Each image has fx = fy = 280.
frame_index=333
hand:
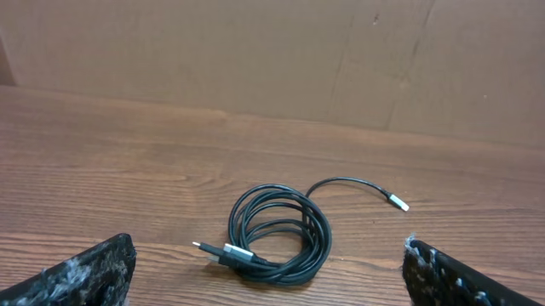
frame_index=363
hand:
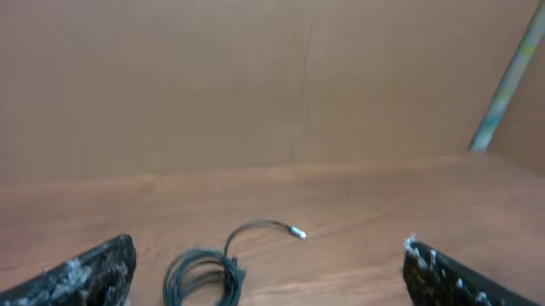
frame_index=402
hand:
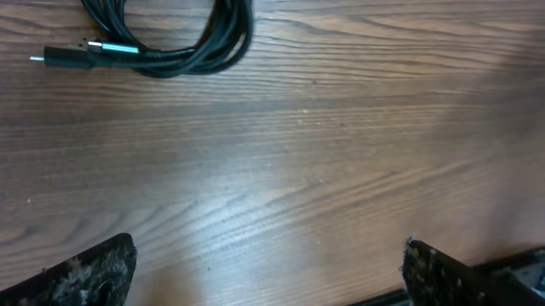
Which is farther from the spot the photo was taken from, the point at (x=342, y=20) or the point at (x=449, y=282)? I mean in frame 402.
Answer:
The point at (x=342, y=20)
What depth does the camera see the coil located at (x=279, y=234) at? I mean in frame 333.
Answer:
Approximately 322 mm
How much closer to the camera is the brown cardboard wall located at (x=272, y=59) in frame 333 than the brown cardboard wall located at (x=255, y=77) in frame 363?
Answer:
92 mm
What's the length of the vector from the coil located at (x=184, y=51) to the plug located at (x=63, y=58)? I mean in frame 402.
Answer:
Approximately 72 mm
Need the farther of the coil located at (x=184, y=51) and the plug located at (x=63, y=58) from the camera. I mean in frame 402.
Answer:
The coil
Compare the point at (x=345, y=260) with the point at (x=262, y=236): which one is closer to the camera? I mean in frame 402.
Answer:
The point at (x=262, y=236)
